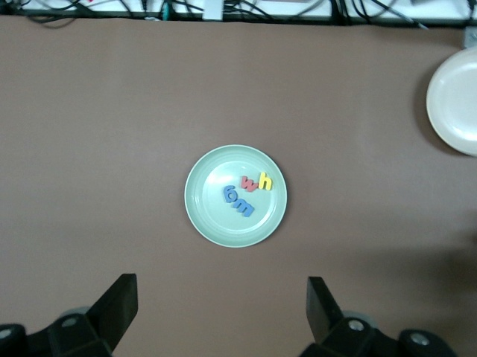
Is the width of the round pale mint-green plate above 11 centimeters?
=> Yep.
